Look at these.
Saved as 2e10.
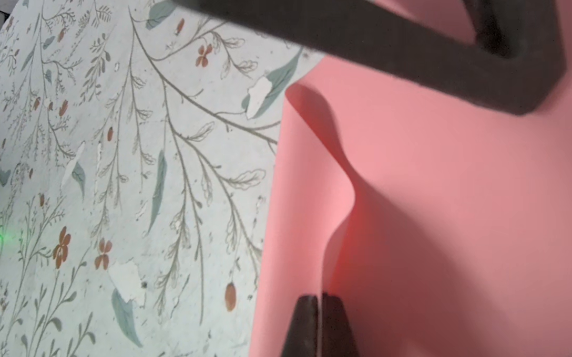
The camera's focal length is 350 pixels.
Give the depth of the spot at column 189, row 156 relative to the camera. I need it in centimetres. 16.1 cm
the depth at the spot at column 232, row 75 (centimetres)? 15.2 cm
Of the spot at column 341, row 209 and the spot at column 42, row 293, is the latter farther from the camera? yes
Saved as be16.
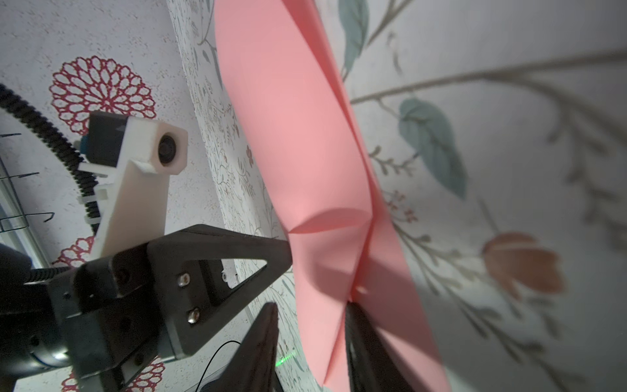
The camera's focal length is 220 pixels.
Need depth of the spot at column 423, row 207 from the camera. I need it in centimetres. 5.4 cm
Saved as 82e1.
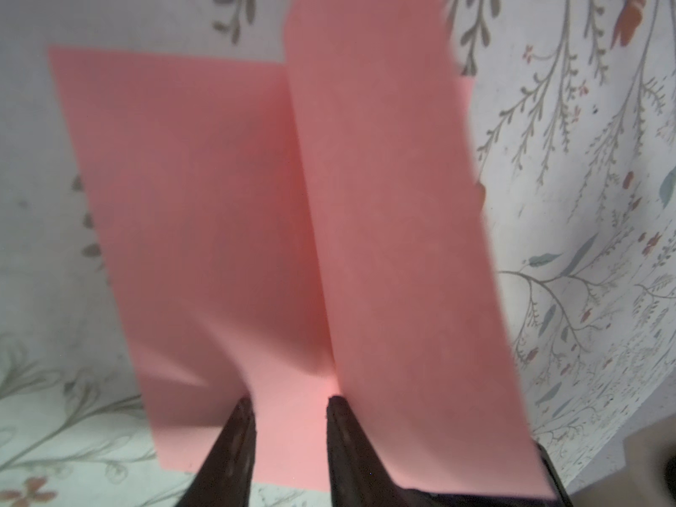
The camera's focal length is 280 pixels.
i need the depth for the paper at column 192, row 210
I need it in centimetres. 5.9 cm
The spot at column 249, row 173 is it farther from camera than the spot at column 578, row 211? no
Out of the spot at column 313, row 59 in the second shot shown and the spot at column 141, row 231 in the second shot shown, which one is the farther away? the spot at column 141, row 231 in the second shot shown
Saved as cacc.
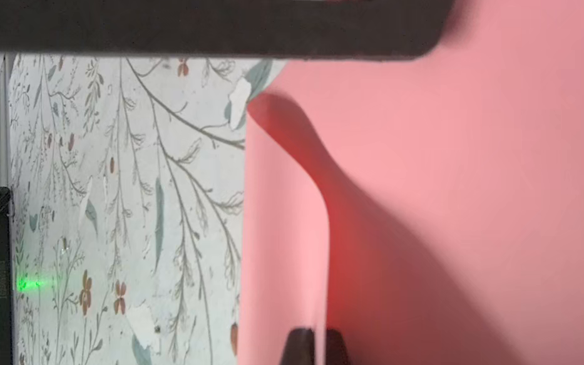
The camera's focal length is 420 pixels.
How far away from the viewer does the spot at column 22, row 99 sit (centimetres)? 42.2 cm
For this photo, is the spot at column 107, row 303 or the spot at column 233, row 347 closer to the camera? the spot at column 233, row 347
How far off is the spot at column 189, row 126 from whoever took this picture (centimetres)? 16.6 cm
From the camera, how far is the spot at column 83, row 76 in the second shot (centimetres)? 44.8 cm
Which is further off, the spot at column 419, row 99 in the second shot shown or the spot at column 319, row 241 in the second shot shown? the spot at column 319, row 241 in the second shot shown
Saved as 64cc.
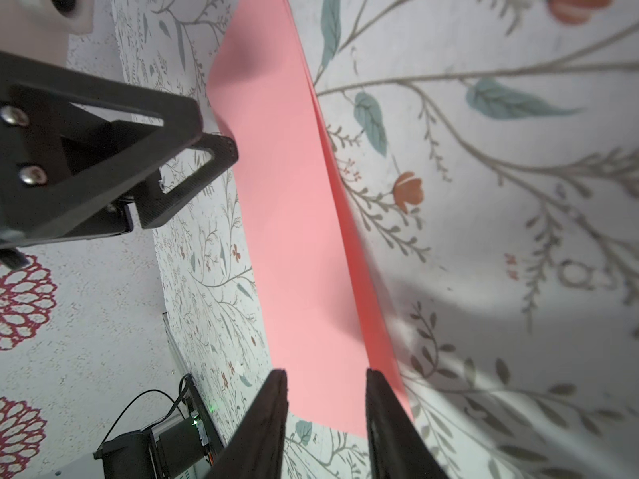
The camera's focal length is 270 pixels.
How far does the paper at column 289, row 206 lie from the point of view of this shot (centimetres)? 14.0 cm
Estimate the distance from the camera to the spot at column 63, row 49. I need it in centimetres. 15.4 cm
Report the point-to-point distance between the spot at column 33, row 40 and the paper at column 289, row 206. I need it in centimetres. 15.4 cm
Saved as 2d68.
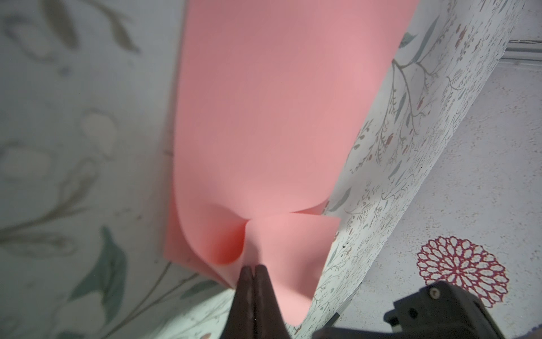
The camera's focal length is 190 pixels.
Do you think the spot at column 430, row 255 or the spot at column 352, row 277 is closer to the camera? the spot at column 352, row 277
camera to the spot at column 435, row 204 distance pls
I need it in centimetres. 56.8 cm
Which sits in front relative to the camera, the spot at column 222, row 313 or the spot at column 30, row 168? the spot at column 30, row 168
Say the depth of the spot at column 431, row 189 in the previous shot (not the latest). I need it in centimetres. 8.0 cm
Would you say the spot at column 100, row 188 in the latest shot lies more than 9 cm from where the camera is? no
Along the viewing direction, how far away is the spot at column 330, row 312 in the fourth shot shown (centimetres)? 10.4 cm
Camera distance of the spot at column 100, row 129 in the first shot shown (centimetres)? 22.0 cm
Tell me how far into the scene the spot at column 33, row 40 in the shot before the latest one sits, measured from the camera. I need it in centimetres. 13.9 cm
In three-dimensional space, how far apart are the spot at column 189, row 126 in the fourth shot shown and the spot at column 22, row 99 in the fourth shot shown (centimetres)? 34.5 cm
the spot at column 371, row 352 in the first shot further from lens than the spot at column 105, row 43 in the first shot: no
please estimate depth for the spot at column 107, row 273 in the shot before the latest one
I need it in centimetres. 58.1 cm
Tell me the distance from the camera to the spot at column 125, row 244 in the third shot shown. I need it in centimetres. 5.5 cm
